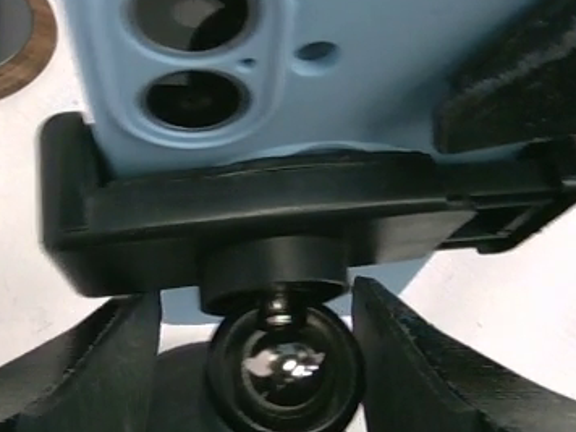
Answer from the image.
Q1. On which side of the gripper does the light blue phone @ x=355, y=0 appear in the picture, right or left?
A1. right

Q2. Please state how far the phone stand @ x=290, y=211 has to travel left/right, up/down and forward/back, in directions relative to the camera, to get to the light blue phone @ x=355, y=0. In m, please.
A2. right: 0.007, up: 0.025 and back: 0.022

